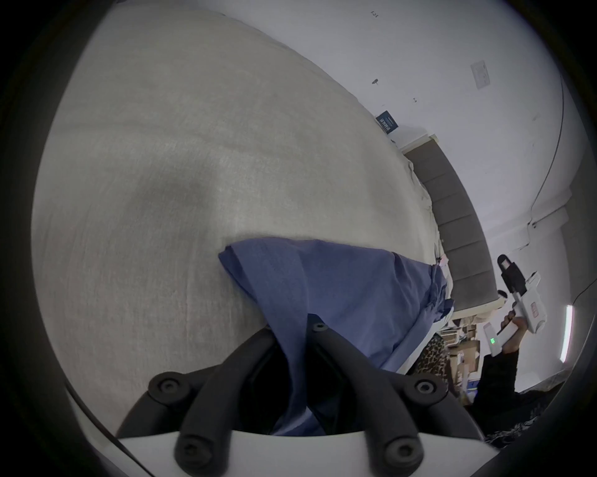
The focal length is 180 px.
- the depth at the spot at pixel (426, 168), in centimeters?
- 91.0 cm.
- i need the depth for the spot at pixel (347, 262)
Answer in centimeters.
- 15.8 cm.
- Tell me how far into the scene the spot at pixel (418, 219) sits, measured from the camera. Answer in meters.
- 0.540 m.
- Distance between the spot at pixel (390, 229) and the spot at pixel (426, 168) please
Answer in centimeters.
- 103.1 cm.
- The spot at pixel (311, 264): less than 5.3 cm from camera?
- No.
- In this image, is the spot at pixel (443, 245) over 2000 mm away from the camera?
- No.
